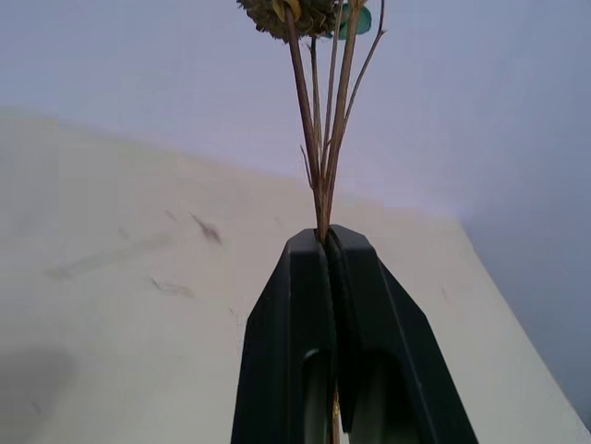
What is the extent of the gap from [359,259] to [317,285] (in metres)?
0.01

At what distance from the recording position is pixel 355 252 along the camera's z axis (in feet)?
0.25

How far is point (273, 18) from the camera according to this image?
0.362 feet

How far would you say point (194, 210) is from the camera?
1.774 feet

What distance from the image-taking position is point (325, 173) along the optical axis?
0.10m

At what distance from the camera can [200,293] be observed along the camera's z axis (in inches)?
16.07

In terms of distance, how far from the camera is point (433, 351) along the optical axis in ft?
0.20

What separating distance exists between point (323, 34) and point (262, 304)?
0.09 m

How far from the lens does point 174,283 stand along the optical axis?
1.347ft

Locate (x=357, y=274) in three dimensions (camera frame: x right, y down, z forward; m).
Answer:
(0.013, 0.011, 0.071)

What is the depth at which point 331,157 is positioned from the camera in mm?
98

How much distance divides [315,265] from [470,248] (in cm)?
70.9

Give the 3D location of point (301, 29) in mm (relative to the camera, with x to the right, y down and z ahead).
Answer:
(3, -56, 108)

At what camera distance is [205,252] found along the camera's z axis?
470mm

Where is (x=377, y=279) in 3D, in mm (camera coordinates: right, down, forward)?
(17, 12, 71)
